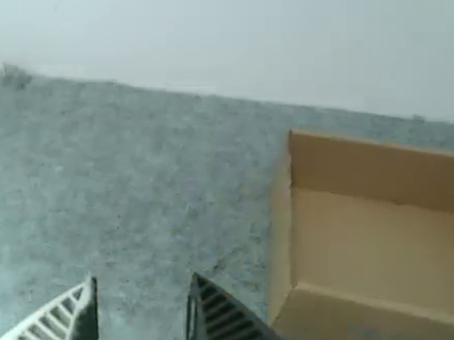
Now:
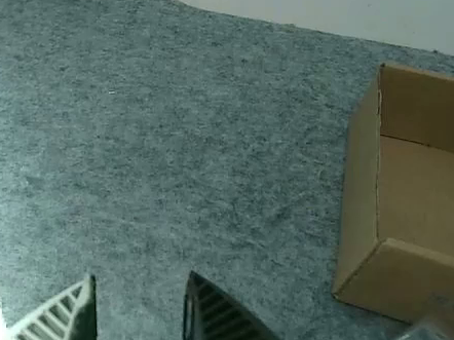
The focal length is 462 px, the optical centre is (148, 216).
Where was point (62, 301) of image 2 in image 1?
on the gripper
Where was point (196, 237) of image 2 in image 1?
[143, 294]
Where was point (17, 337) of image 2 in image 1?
on the gripper
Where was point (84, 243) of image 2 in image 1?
hidden
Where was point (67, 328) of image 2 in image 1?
on the gripper
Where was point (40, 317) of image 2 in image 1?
on the gripper
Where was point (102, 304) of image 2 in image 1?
out of view
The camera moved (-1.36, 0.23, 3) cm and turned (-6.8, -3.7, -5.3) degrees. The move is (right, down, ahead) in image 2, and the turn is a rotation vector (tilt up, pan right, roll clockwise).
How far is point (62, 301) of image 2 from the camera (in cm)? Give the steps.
Same point in image 1: it moves with the camera, so can't triangulate
Depth ≈ 11.8 cm
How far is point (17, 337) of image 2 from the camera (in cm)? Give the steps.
Same point in image 1: it moves with the camera, so can't triangulate
Depth ≈ 10.2 cm
